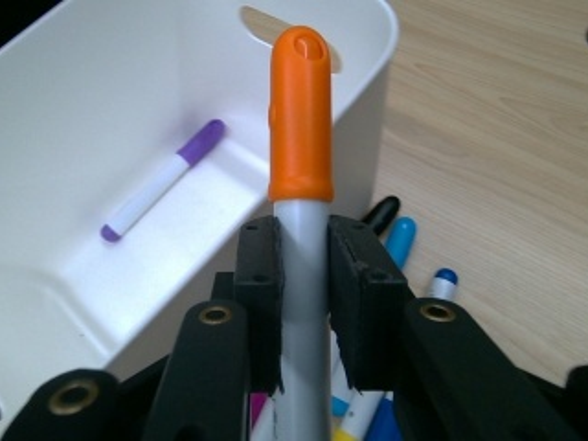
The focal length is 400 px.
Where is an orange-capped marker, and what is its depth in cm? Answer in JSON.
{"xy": [302, 118], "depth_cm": 9.3}
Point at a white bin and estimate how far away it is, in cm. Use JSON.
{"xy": [15, 129], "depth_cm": 24.0}
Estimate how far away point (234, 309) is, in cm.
6.9
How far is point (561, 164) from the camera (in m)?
0.282
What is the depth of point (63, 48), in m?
0.236
